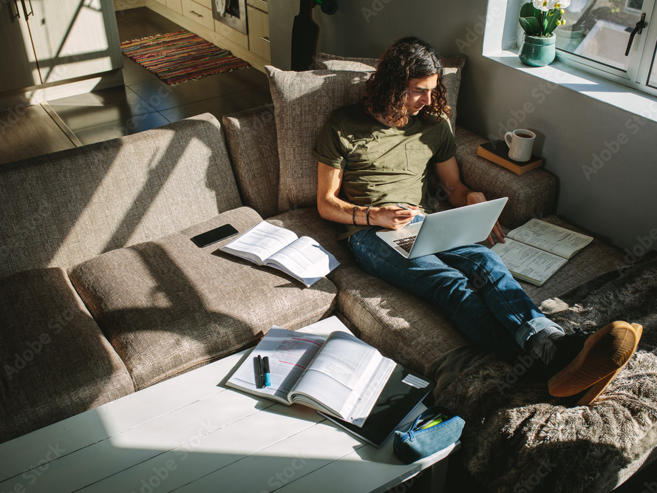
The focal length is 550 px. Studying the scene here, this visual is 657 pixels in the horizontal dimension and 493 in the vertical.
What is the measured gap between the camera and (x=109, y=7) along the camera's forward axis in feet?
14.5

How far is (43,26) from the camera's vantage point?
13.7ft

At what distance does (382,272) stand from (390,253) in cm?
8

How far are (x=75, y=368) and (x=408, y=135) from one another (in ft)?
4.68

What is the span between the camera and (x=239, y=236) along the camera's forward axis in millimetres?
2177

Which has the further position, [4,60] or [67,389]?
[4,60]

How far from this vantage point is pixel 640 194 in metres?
2.06

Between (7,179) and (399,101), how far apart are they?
55.7 inches

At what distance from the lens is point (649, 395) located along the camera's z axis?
4.83 feet

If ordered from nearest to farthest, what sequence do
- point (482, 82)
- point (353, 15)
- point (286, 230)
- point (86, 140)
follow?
1. point (286, 230)
2. point (482, 82)
3. point (353, 15)
4. point (86, 140)

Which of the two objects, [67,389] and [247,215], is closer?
[67,389]

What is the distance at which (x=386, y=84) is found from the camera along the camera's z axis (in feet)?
6.66

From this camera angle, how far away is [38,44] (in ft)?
13.7

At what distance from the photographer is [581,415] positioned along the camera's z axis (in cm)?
144

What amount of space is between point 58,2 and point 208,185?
2.91 metres

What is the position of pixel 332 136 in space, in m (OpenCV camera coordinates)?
(0.02, -0.42, 2.12)

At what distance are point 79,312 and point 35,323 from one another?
0.13 metres

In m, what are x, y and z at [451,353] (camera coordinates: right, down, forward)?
(0.38, 0.33, 1.69)

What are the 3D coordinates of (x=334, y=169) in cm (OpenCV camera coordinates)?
(2, -29, 212)

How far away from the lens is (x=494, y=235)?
218 centimetres

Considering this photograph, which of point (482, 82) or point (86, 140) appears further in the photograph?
point (86, 140)

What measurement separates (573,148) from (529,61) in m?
0.44

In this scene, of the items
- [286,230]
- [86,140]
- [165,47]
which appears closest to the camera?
[286,230]
